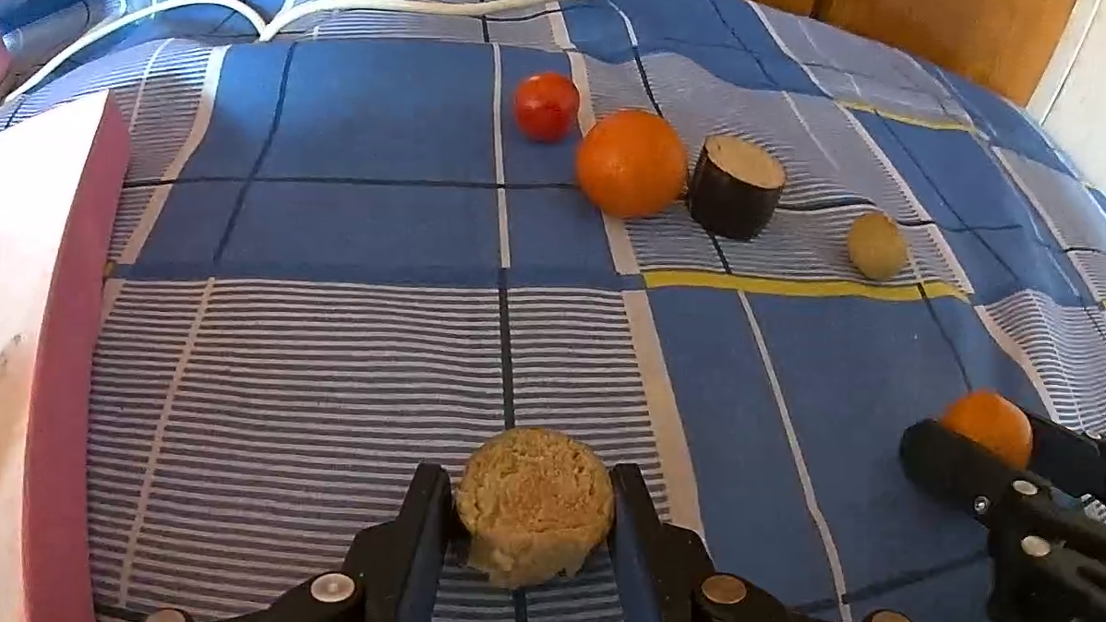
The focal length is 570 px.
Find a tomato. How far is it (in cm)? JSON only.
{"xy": [546, 106], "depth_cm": 20.9}
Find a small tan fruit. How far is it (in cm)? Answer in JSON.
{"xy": [876, 245], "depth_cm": 18.5}
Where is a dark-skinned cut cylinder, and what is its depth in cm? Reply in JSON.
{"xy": [737, 186], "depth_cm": 18.2}
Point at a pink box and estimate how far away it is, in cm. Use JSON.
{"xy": [67, 334], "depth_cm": 11.5}
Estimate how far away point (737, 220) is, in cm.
19.2
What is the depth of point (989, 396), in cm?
12.8
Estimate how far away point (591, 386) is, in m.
0.151
